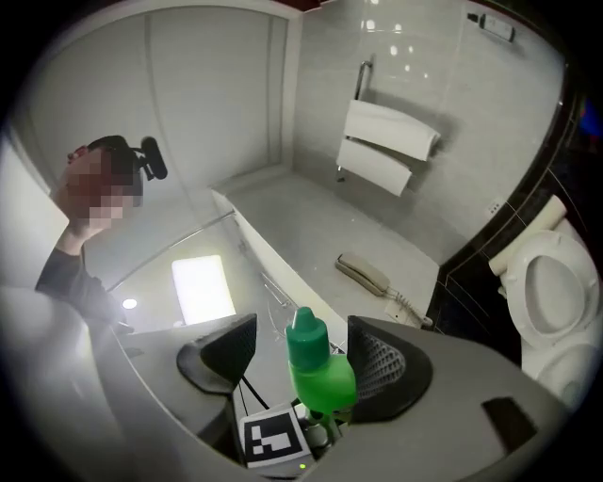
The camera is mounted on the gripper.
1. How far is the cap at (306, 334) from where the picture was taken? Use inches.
3.3
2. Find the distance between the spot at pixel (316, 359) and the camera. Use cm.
8.1
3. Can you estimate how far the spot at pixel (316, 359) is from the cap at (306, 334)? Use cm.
2.0
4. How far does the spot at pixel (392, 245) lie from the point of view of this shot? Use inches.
25.8
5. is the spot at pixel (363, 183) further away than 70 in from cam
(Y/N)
N.
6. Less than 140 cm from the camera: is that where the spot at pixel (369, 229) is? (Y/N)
Y.
